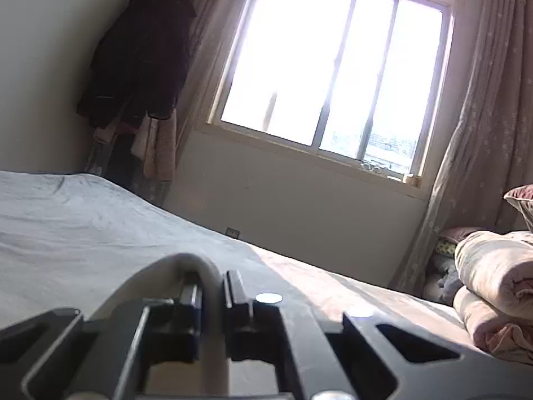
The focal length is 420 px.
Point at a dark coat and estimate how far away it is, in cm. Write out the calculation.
Location: (141, 59)
Endpoints: (97, 44), (187, 72)
Span in pixels = √((187 − 97)² + (72 − 44)²) = 94 px
Physical span ≈ 56.4 cm
Distance = focal length × physical span / span in pixels = 420 × 56.4 / 94 = 252.0 cm
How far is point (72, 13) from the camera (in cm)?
202.2
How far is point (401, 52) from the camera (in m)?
2.483
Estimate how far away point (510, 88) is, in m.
2.042
